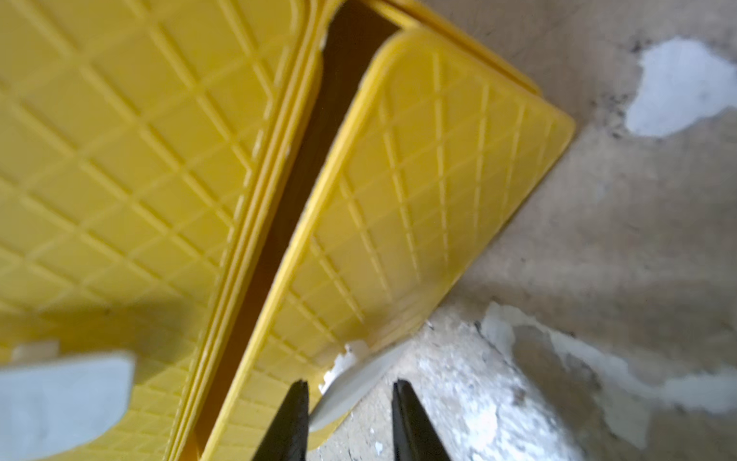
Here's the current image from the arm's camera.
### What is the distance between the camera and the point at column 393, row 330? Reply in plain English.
The camera sees the point at column 393, row 330 at a depth of 120 mm.

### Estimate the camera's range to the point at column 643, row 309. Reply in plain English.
The depth of the point at column 643, row 309 is 83 mm.

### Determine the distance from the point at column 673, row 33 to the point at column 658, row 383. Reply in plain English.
The distance from the point at column 673, row 33 to the point at column 658, row 383 is 76 mm.

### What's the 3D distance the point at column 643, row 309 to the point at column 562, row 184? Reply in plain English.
Going straight from the point at column 643, row 309 to the point at column 562, row 184 covers 34 mm.

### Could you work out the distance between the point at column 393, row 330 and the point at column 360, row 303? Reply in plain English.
Straight-line distance, the point at column 393, row 330 to the point at column 360, row 303: 31 mm.

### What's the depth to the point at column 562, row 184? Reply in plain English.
The distance from the camera to the point at column 562, row 184 is 96 mm.

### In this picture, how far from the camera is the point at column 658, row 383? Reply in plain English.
In camera coordinates, the point at column 658, row 383 has a depth of 81 mm.

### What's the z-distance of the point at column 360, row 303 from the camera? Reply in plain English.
The point at column 360, row 303 sits 95 mm from the camera.

